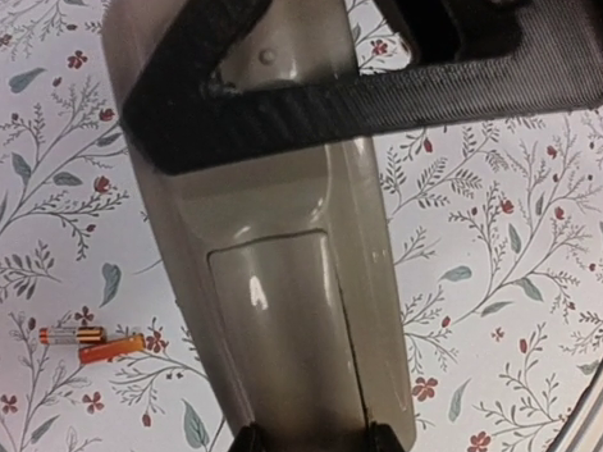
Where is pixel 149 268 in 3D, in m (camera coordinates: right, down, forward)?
(-0.096, 0.027, 0.265)

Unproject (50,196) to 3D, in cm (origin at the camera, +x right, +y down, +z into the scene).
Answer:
(-17.2, -2.0, 26.5)

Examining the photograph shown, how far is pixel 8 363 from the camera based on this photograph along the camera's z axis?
233 millimetres

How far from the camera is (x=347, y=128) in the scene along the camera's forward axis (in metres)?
0.066

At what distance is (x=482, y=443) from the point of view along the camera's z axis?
0.266 metres

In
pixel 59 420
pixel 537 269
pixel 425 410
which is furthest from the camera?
pixel 537 269

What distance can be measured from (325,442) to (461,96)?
7.7 centimetres

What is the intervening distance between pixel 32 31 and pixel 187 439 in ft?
1.099

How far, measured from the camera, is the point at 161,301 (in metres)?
0.261

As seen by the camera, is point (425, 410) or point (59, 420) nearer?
point (59, 420)

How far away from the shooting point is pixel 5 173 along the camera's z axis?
263 millimetres

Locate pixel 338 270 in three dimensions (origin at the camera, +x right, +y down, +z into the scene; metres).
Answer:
(0.007, 0.009, 0.085)

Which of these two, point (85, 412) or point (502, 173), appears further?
point (502, 173)

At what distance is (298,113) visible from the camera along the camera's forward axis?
6.6cm

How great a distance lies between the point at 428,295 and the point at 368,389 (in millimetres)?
208

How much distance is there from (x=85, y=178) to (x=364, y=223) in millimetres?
247

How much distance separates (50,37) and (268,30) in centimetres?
32.4

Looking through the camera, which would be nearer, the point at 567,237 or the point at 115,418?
the point at 115,418

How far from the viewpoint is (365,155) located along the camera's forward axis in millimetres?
84

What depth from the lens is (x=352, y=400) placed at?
3.56 inches

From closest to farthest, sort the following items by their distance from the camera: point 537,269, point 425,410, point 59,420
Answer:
1. point 59,420
2. point 425,410
3. point 537,269

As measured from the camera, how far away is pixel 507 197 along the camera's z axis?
0.318 meters

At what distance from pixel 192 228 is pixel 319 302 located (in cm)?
2.8
